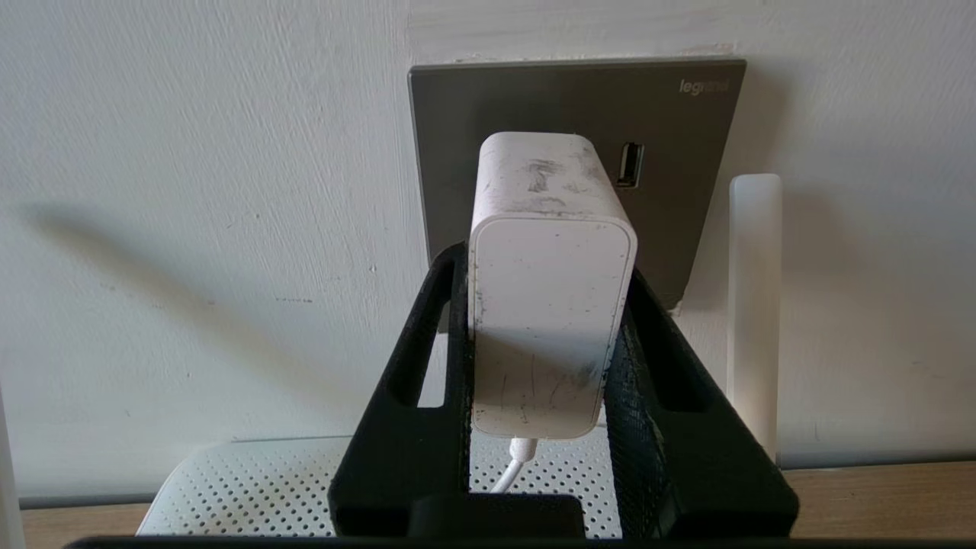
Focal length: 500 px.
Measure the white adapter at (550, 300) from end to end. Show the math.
Actual span ≈ 7.3 cm
Endpoints: (545, 438), (557, 134)
Apparent span = √((557 - 545)² + (438 - 134)²) = 304 px
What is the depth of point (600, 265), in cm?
9.1
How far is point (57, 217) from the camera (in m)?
0.16
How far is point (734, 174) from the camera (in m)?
0.16
